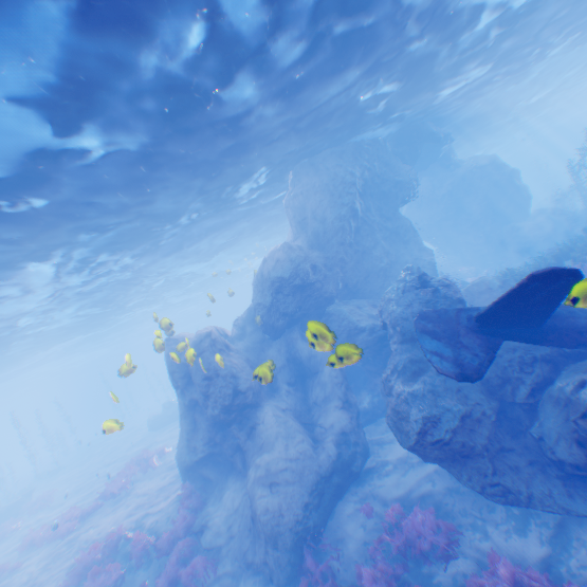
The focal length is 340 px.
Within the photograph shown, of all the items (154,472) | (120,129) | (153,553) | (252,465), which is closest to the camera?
(120,129)

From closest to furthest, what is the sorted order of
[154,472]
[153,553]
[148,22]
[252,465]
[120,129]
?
[148,22], [120,129], [252,465], [153,553], [154,472]

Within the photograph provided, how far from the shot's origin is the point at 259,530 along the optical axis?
11.1 metres

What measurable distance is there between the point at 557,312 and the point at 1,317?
2726 cm

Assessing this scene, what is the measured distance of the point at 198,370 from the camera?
43.3 ft

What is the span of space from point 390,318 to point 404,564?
7034mm

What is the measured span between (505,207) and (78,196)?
33136mm

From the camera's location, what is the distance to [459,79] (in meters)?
18.7

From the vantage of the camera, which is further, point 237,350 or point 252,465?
point 237,350

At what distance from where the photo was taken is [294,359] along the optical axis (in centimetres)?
1567

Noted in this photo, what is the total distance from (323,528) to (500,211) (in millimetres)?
30381

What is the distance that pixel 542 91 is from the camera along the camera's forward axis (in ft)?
101

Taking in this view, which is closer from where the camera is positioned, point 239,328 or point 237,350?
point 237,350

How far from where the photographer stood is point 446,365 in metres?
7.98

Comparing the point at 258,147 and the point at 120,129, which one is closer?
the point at 120,129

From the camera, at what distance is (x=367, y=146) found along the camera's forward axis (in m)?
20.6

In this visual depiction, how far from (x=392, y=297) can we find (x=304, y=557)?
8.88 meters

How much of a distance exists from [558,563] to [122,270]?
24255 mm

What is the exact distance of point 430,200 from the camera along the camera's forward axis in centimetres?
3168

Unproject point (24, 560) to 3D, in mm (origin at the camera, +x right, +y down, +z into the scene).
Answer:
(-13567, 13416, 16904)

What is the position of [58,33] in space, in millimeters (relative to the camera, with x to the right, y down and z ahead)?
(-4622, -5122, 6363)

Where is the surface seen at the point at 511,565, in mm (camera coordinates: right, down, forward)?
(5078, 6344, 8274)

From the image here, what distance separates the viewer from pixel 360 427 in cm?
1405
